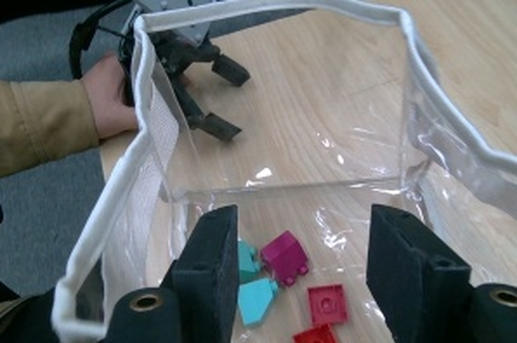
the magenta brick @ [285, 255] depth from viewpoint: 318 mm
the magenta brick @ [285, 255] width (real): 37 mm
